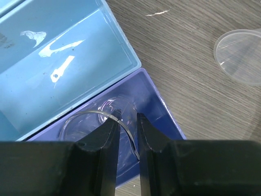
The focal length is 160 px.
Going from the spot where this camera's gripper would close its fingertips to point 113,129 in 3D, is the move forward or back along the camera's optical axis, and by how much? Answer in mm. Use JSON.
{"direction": "back", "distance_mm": 46}

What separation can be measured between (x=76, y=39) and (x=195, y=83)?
0.142 m

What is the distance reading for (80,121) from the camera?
18.2cm

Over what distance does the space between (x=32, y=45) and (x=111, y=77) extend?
3.43 inches

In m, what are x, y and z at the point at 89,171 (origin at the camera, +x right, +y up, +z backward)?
(-0.014, -0.025, -0.055)

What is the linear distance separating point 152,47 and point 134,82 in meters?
0.045

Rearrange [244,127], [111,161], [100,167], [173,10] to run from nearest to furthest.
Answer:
[100,167] < [111,161] < [173,10] < [244,127]

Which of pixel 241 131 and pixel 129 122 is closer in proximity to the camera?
pixel 129 122

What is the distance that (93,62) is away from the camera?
174mm

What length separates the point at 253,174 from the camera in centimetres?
3.0

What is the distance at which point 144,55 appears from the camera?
179 mm

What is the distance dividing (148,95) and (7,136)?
0.163m

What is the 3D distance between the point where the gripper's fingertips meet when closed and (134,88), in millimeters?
38

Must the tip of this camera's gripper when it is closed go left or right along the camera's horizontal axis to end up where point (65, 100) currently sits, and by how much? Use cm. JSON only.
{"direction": "left", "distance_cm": 7.2}

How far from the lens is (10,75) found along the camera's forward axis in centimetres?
17.4

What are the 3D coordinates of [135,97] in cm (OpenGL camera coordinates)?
(0.5, 0.0, -17.7)

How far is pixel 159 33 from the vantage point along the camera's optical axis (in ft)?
0.573

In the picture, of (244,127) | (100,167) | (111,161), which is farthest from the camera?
(244,127)

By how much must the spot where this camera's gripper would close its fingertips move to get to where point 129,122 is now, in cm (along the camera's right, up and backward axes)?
(0.1, -0.9, -2.5)

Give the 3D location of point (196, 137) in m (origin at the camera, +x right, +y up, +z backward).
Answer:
(0.083, -0.050, -0.200)

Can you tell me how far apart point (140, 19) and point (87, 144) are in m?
0.147

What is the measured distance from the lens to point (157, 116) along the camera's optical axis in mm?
182

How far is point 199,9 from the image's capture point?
6.73 inches

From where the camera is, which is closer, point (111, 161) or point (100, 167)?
point (100, 167)

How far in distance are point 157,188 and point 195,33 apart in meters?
0.168

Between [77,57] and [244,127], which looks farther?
[244,127]

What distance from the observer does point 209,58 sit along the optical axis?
182 mm
